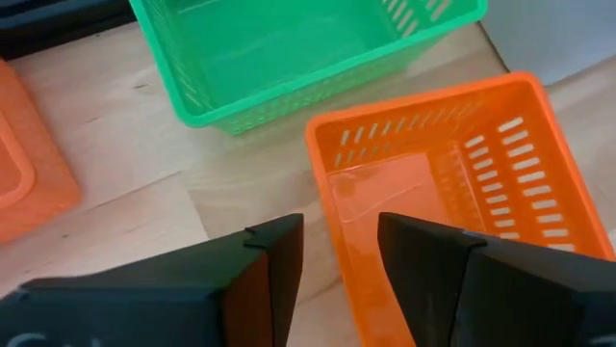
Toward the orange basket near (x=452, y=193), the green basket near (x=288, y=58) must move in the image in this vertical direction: down.
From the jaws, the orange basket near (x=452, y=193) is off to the right as seen in the photo.
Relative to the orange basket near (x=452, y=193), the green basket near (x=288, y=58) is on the left in the image.
